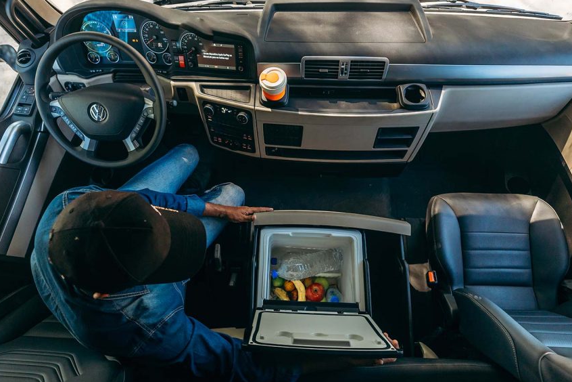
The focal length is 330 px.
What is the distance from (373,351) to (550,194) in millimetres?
1827

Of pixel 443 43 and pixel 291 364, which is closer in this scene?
pixel 291 364

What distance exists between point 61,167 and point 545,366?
2380 millimetres

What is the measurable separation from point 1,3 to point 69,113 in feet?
2.44

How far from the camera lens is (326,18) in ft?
5.23

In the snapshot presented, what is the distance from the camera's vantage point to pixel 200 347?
1204mm

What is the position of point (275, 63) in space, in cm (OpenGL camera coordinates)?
(-5, 59, -155)

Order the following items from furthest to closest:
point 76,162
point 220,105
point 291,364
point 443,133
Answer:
1. point 443,133
2. point 76,162
3. point 220,105
4. point 291,364

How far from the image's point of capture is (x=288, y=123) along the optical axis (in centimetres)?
169

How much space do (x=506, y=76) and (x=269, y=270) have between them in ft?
4.74

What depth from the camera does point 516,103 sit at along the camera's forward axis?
1793 mm

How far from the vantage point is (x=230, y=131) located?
1.83 meters

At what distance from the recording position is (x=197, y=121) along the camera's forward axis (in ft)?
7.39

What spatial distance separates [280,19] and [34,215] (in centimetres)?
161

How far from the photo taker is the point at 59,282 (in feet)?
3.28

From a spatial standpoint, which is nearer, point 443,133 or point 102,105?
point 102,105

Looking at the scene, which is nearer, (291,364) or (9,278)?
(291,364)

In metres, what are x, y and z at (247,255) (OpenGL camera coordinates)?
(-0.23, -0.38, -1.91)

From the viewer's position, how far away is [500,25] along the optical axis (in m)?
1.66

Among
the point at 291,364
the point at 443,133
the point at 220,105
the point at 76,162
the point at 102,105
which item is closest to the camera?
the point at 291,364

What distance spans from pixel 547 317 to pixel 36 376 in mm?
2008

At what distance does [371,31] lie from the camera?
156cm

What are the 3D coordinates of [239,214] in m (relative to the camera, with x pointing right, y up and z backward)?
(-0.25, -0.12, -1.74)
